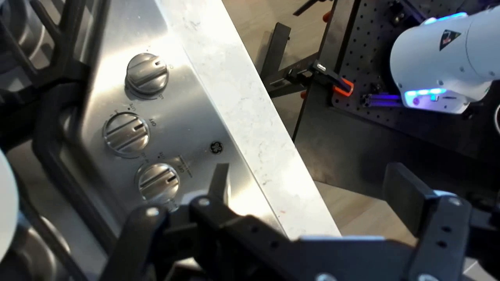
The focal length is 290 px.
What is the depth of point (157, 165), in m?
0.31
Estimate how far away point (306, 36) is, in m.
1.34
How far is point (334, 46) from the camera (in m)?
0.56
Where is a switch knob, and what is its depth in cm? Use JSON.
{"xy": [125, 128], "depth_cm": 28.0}
